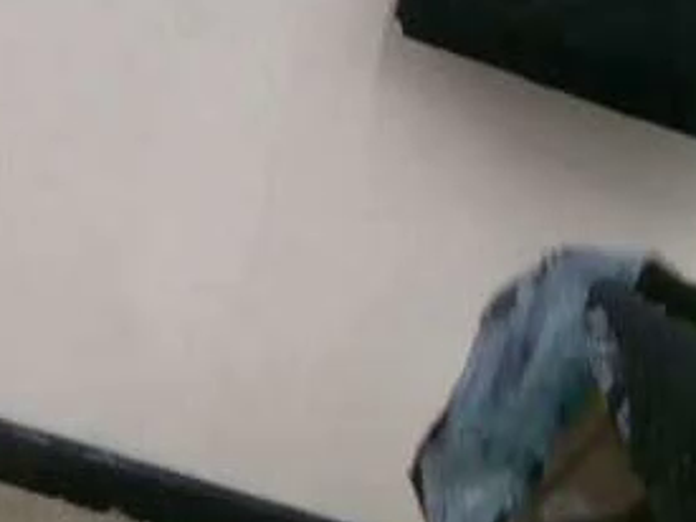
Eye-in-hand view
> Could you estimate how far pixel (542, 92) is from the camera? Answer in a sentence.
It's about 0.616 m away.
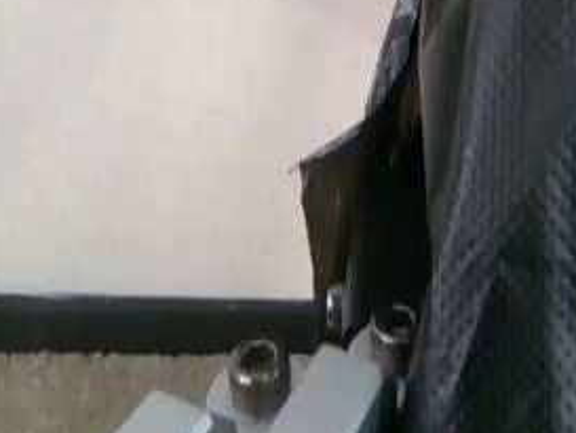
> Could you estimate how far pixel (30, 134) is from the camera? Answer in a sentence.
It's about 0.485 m away.
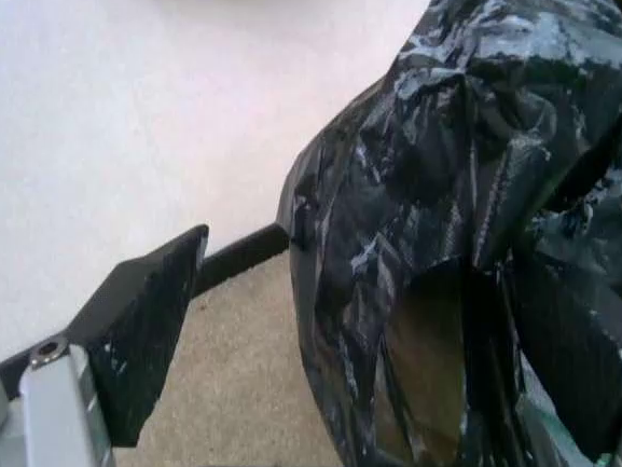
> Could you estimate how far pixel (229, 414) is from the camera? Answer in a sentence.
It's about 0.482 m away.
